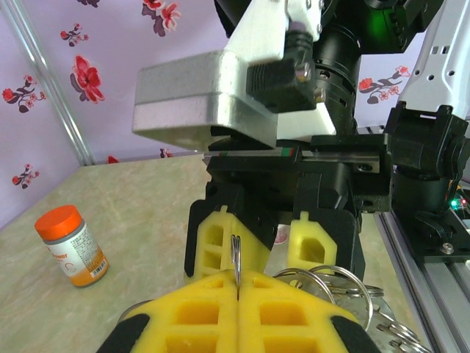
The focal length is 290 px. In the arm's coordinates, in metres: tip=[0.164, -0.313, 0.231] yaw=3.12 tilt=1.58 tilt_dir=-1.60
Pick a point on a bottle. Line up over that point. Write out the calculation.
Bottle: at (62, 229)
Spot straight below the gripper: below the image
Gap right in the image ≈ -0.249 m
Gap up in the image ≈ 0.211 m
Image right, in the arm's axes = (cos(yaw), sin(yaw)) = (cos(3.12), sin(3.12)) = (-1.000, 0.022)
Image up, in the arm's axes = (-sin(yaw), cos(yaw)) = (-0.022, -1.000)
Move = gap right × image right + gap up × image up = -0.249 × (-1.000, 0.022) + 0.211 × (-0.022, -1.000) = (0.244, -0.216) m
Goal = tip + move = (0.164, -0.313) + (0.244, -0.216) = (0.408, -0.529) m
Length of the move = √(0.244² + (-0.216)²) = 0.326 m
Lined up before moving (within 0.02 m)? 0.326 ≥ 0.02, so no
